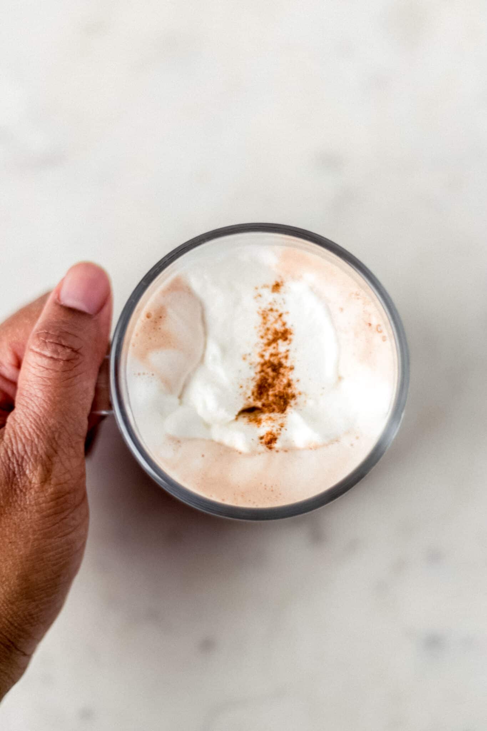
- the glass mug at column 147, row 292 est. width: 3.4 in
- the hot chocolate at column 260, row 371 est. width: 3.2 in
- the hot chocolate at column 260, row 371 z distance from camera: 12.1 in
